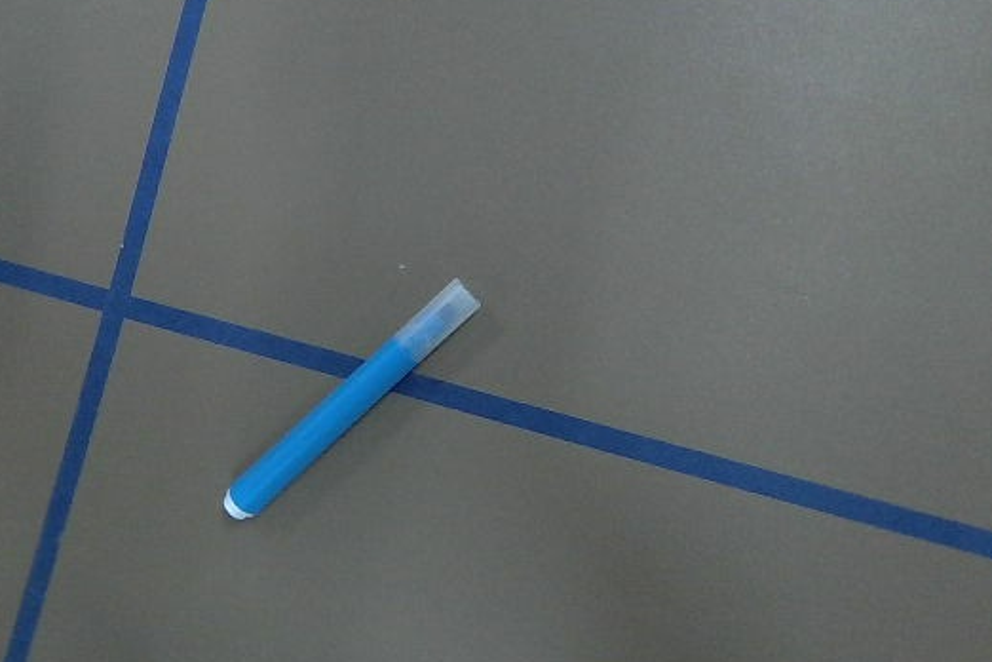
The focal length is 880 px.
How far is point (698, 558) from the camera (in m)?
0.342
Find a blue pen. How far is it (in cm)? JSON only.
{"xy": [445, 312], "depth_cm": 35.4}
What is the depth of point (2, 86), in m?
0.398
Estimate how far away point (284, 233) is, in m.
0.375
